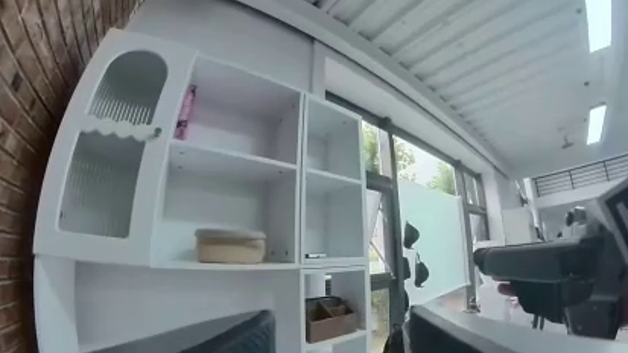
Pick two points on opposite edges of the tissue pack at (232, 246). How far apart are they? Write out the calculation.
Actual size ≈ 19.6 cm
Edges: (196, 246), (265, 246)
Size in the image = 265 - 196 = 69 px
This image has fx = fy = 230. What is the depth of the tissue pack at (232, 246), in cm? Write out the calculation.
Distance from the camera = focal length * actual size / size in the image = 230 * 19.6 / 69 = 65.3 cm
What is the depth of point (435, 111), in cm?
225.6
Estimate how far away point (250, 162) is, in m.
0.66
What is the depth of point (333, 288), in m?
0.92
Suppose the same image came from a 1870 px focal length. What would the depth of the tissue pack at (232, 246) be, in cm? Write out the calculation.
Distance from the camera = focal length * actual size / size in the image = 1870 * 19.6 / 69 = 531.2 cm
